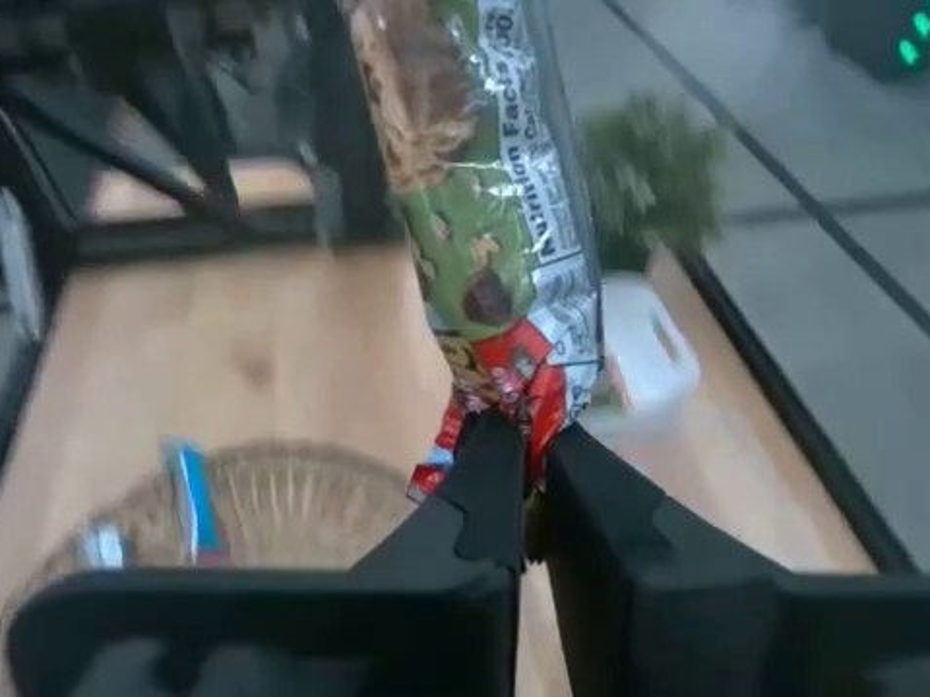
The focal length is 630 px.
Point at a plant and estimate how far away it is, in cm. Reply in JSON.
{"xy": [650, 153], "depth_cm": 56.7}
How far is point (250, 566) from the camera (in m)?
0.495
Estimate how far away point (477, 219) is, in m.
0.095
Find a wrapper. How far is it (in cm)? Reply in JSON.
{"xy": [456, 57], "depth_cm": 9.2}
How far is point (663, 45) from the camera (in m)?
3.378
